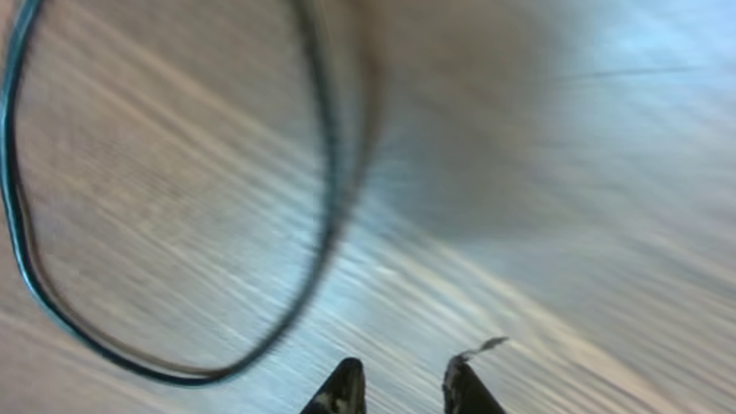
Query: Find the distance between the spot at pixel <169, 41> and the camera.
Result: Estimated at 150 mm.
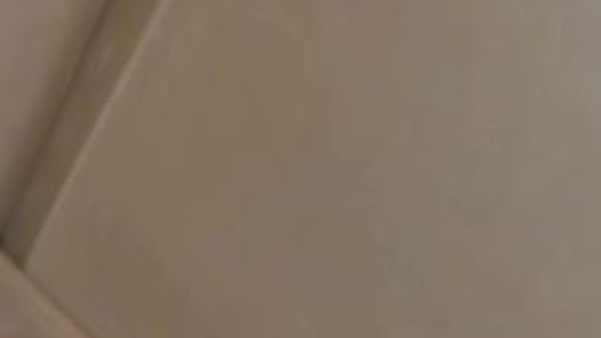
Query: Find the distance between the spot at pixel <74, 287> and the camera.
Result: Estimated at 769 mm.
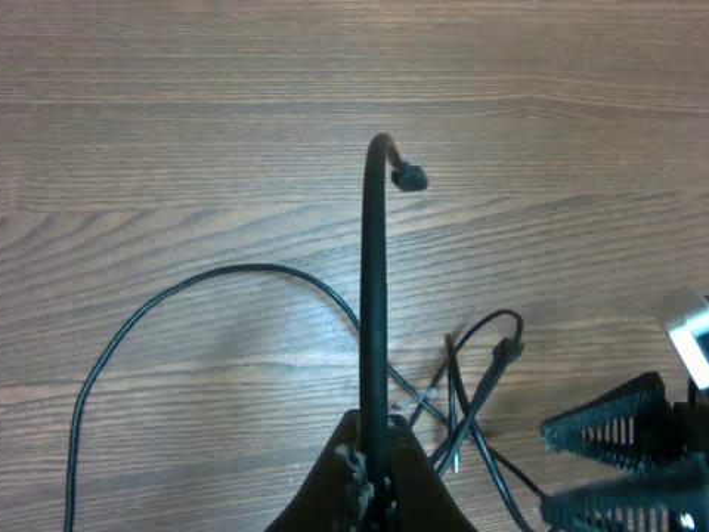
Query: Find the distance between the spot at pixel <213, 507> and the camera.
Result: Estimated at 346 mm.
